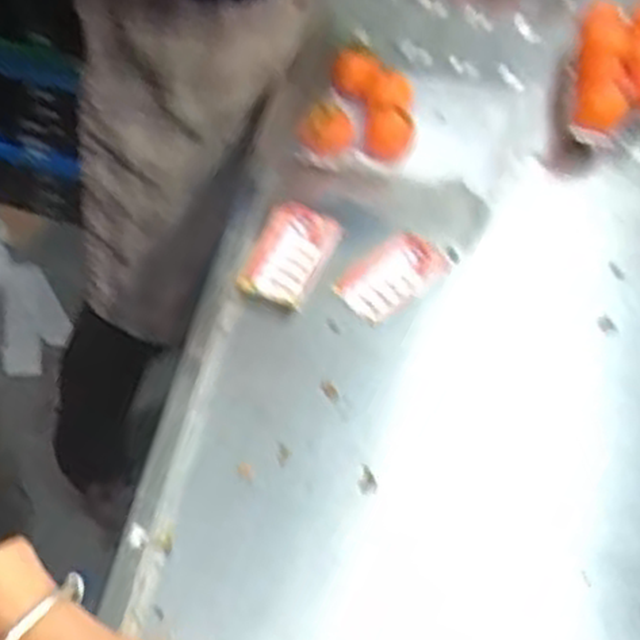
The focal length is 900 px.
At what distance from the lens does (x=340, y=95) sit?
2.799 feet

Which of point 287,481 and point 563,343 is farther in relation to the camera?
point 563,343

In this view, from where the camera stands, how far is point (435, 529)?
0.634 metres

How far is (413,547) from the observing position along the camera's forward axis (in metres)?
0.627

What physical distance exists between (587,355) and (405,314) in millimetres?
144

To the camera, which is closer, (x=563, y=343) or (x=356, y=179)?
(x=563, y=343)

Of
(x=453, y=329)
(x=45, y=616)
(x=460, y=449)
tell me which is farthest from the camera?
(x=453, y=329)

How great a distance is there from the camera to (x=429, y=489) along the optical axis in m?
0.648

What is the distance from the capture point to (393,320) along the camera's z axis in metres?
0.744

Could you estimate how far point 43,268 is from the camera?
1.707 meters

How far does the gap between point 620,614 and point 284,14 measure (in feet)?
1.721

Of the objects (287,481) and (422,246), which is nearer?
(287,481)

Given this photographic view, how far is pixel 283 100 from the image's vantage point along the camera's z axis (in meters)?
0.847

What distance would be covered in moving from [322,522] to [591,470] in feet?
0.648

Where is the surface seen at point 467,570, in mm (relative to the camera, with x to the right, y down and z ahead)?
(100, 174, 622)

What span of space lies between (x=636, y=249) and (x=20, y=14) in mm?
978

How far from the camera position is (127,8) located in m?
0.779

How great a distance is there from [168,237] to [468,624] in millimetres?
491

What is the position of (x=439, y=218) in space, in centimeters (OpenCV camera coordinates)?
(9.9, -8.3, 81.8)

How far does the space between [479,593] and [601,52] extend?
56.5cm

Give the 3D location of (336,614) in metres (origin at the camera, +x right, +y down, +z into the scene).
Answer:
(0.011, 0.200, 0.595)

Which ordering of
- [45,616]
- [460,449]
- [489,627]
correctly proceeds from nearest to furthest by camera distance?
[45,616] < [489,627] < [460,449]

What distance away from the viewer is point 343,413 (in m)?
0.674
